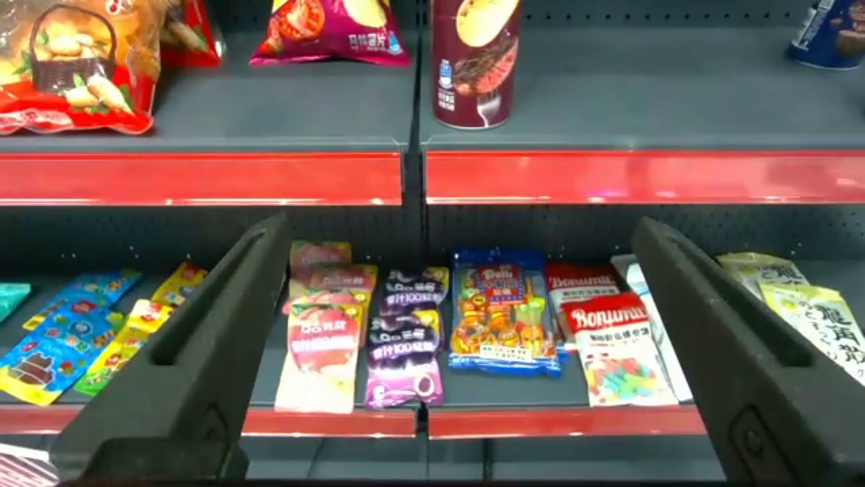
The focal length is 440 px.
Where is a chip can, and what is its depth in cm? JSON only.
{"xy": [476, 25], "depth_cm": 30.2}
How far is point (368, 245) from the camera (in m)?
0.800
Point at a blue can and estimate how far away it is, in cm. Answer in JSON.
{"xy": [827, 46], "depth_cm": 44.6}
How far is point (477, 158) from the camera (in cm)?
32.9
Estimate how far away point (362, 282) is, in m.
0.763
